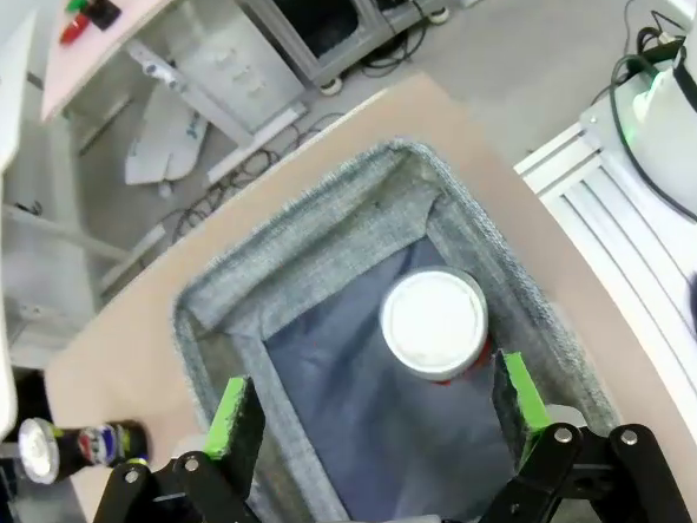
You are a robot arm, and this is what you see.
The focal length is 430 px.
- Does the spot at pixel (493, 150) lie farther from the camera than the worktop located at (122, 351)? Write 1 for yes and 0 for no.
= 0
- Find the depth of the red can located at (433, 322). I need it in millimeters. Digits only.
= 185
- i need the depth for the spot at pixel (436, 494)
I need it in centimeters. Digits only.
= 26.7
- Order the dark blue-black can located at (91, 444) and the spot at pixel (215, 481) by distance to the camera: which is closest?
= spot at pixel (215, 481)
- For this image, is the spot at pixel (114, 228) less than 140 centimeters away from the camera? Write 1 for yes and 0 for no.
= 0
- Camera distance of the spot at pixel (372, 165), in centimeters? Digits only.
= 27.3
